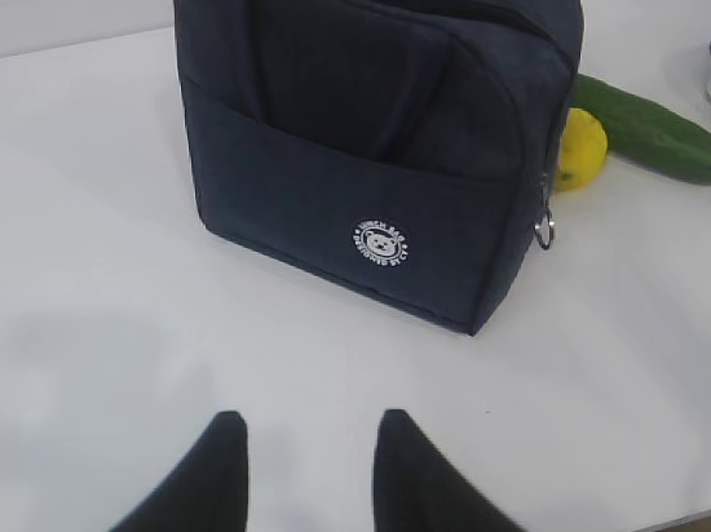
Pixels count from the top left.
Question: pointing at the bag at (375,129): required horizontal and vertical move
Measure in m.
Answer: right by 0.036; up by 0.032

Question: Find the distance between the bag at (375,129) and the camera. Measure in m. Number only.
Answer: 0.324

